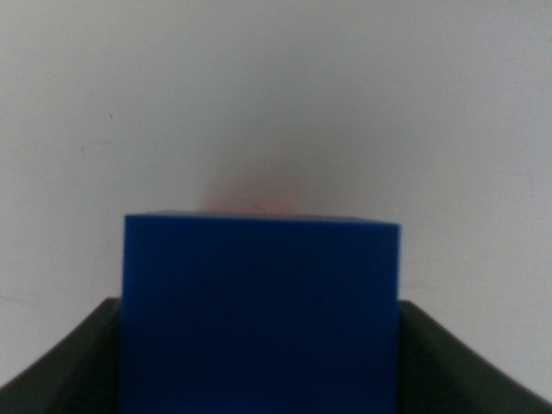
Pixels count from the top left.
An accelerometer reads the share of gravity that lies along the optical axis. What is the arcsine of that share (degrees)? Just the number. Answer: 82
